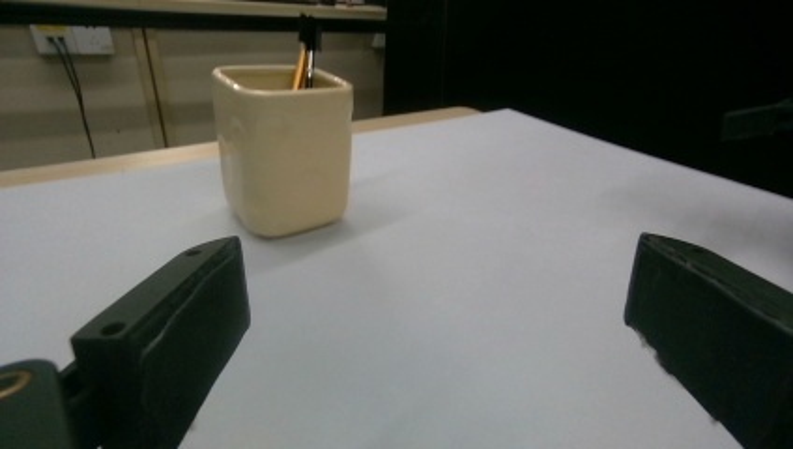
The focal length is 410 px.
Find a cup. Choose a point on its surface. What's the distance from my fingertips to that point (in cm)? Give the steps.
Where the fingertips would meet: at (432, 251), depth ≈ 11.4 cm
Cup: at (281, 126), depth ≈ 25.8 cm
Forward = object depth − fingertip depth = 25.8 − 11.4 = 14.4 cm
Right of the fingertips ≈ -8.3 cm
Down from the fingertips ≈ -7.0 cm
Distance = √(forward² + right² + down²) = √(14.4² + (-8.3)² + (-7.0)²) = 18.0 cm
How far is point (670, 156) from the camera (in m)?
0.939
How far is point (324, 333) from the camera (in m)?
0.230
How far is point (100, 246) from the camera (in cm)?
27.8
